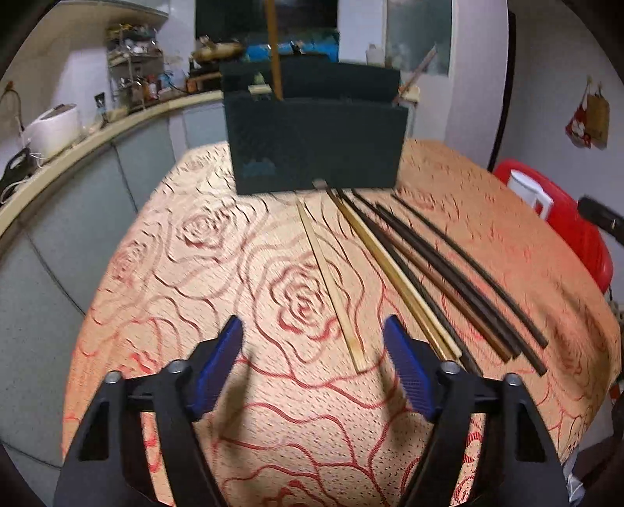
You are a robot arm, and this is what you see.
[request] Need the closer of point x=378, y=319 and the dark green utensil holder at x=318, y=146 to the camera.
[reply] point x=378, y=319
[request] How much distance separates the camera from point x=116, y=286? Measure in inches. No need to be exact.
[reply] roughly 7 inches
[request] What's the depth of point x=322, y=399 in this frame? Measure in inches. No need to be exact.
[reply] roughly 5 inches
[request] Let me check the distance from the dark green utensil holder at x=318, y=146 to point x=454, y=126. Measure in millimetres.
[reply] roughly 871 millimetres
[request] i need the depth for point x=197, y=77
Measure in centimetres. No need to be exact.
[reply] roughly 83 centimetres
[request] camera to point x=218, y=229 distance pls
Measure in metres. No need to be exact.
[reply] roughly 0.23 metres
